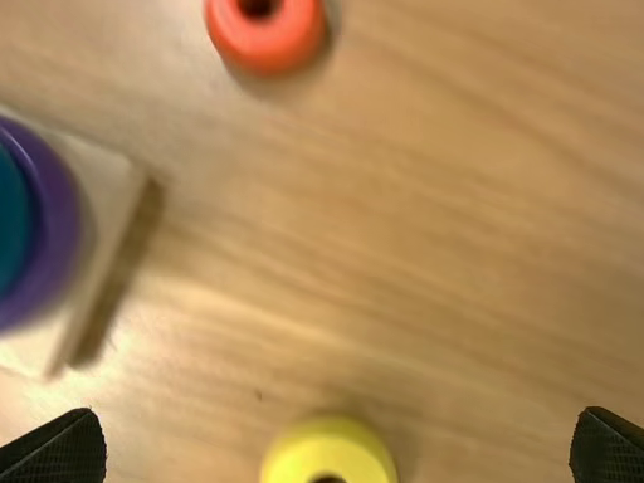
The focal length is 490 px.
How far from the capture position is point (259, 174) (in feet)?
0.630

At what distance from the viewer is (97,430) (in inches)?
3.67

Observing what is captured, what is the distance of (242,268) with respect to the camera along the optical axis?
7.46 inches

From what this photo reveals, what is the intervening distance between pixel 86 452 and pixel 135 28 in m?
0.167

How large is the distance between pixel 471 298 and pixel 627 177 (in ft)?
0.257

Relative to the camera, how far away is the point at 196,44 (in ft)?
0.643

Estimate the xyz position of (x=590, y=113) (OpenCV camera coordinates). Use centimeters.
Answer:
(10.6, -5.0, 19.0)

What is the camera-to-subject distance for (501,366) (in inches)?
7.27

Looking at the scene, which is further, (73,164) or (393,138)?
(393,138)

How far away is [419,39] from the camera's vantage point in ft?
0.637

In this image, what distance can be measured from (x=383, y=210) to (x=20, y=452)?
0.468ft

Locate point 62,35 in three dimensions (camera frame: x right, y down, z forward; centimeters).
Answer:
(-10.3, -8.2, 19.7)

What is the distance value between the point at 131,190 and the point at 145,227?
0.020 m

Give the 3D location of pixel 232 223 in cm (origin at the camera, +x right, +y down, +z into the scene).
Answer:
(-3.5, -0.7, 19.1)

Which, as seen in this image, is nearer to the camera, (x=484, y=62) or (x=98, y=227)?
(x=98, y=227)

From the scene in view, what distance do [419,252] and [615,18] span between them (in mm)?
123

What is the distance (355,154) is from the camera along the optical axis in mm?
192

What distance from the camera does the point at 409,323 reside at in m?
0.187

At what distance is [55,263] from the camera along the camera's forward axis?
155 millimetres

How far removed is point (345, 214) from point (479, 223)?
52 millimetres
